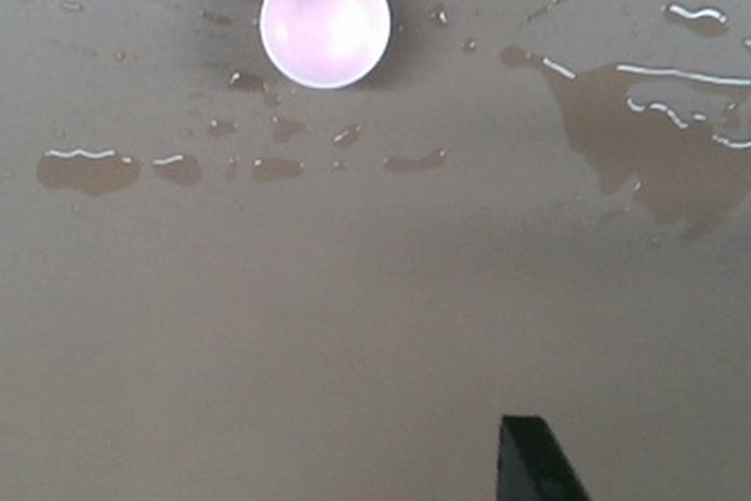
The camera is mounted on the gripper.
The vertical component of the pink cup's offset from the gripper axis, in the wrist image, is 0.10 m up.
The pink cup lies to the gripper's right.
